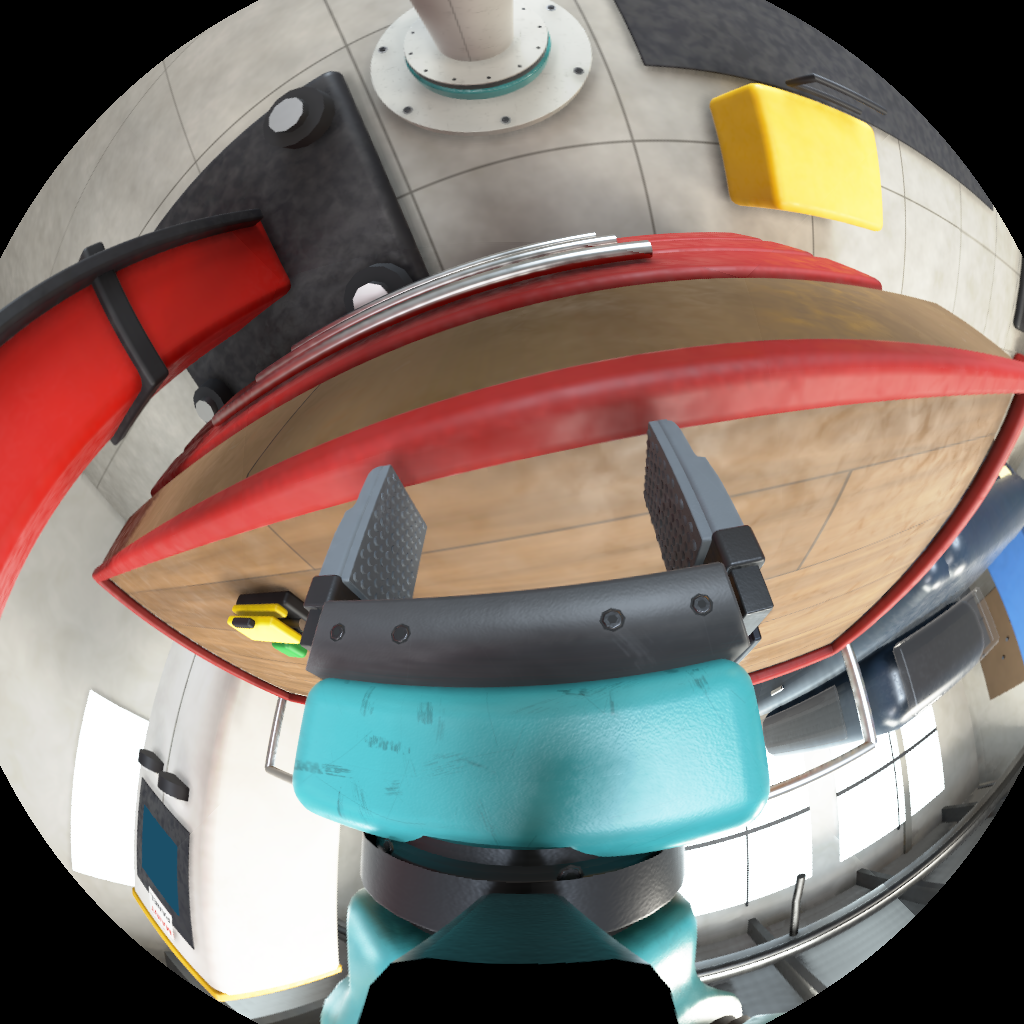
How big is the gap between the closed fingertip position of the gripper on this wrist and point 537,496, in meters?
0.066

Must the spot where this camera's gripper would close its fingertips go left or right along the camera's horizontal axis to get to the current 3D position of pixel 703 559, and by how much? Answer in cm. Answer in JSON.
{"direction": "right", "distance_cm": 4.6}

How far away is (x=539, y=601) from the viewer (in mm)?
66

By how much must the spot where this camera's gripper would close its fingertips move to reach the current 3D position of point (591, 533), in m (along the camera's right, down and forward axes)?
(0.047, 0.026, 0.089)

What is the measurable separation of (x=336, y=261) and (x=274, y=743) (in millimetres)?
1489

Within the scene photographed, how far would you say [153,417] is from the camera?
3.337 ft

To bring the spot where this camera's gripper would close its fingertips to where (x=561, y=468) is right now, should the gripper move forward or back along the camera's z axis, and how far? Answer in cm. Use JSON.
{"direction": "forward", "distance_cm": 4.9}

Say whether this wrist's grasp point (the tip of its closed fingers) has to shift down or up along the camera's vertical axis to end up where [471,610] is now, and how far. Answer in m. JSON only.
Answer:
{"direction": "down", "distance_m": 0.033}

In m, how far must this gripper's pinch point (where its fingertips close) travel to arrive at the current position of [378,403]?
0.120

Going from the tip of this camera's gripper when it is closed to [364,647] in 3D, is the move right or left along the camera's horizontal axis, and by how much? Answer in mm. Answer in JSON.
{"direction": "left", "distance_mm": 36}

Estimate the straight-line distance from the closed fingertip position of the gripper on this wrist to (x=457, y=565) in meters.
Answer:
0.137

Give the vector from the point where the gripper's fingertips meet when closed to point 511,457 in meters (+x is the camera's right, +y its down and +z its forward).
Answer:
(-0.004, -0.010, 0.007)

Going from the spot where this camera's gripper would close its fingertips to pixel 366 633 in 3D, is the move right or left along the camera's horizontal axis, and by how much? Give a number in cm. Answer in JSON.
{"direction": "left", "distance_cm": 3.7}

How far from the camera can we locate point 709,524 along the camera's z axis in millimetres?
76

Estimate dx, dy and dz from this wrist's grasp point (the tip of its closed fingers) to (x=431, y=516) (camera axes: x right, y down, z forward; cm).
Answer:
(-5.4, 1.5, 7.9)

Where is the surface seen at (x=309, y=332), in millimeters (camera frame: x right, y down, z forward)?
(-609, -539, 812)

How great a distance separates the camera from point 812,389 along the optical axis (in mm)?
101

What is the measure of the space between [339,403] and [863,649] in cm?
240.4

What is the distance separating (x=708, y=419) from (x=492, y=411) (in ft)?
0.285

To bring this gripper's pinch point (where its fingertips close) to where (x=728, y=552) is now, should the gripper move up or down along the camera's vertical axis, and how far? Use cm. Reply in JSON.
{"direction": "down", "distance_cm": 2.2}
